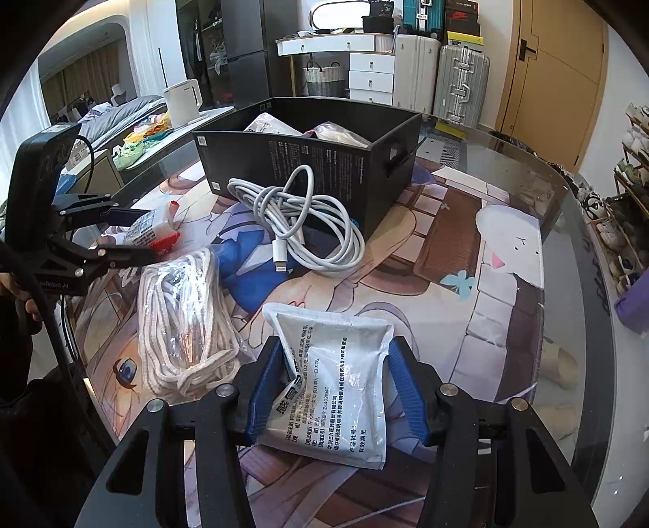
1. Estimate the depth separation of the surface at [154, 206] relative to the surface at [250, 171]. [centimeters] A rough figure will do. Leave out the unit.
5
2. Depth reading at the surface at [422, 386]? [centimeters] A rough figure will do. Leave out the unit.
8
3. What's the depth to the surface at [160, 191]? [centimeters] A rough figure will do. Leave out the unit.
25
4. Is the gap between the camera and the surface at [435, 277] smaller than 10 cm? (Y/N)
N
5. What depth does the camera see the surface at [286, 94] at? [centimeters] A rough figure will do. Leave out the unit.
181
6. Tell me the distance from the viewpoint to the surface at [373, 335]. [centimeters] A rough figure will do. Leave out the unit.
13
